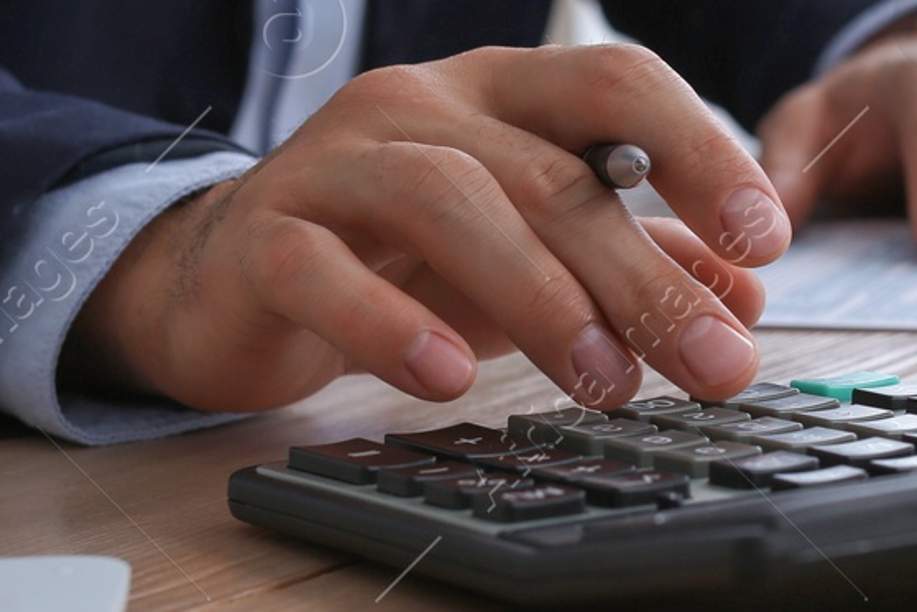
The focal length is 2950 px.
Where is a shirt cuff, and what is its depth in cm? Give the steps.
Location: (66, 287)
Edges: (27, 423), (133, 165)
Size in pixels = √((133 − 27)² + (423 − 165)²) = 279 px
Real size ≈ 5.4 cm
Distance = focal length × real size / size in pixels = 2950 × 5.4 / 279 = 57.1 cm
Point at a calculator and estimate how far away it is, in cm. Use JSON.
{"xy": [850, 510], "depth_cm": 39.5}
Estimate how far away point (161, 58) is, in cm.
84.2
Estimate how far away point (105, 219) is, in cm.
57.4
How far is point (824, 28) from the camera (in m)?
0.834
